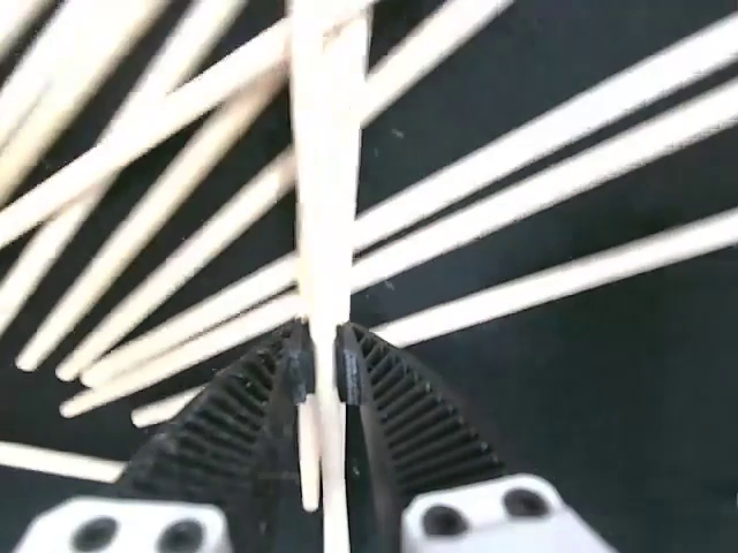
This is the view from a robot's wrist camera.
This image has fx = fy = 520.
The point at [97, 19] has a depth from the camera of 10.5cm.
As the crow flies, the point at [311, 501] to the point at [97, 19] is 13.2cm.
The point at [679, 272] lies at a distance from the point at [90, 292] of about 14.6cm.
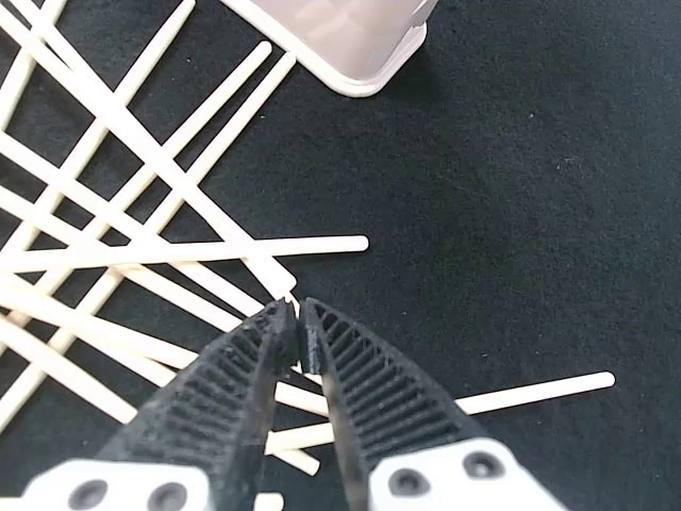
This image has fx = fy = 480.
The point at [271, 84] has a depth from the camera of 20.1cm.
As the crow flies, the point at [376, 284] to the point at [346, 127] is 7.0cm.
The point at [143, 262] lies at a distance from the point at [533, 415] of about 15.3cm.
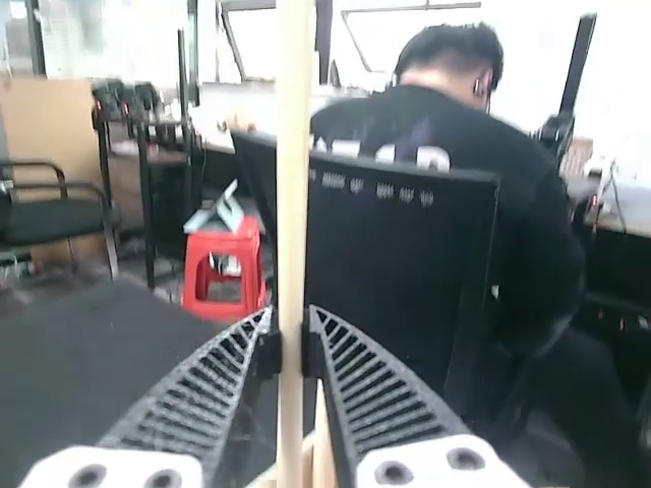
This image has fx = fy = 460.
The point at [113, 35] has a depth from the camera of 264.1cm.
As the crow flies, the point at [642, 351] to the point at [520, 85] is 109.7cm.
The point at [132, 61] lies at a distance from the point at [189, 182] of about 108.2cm.
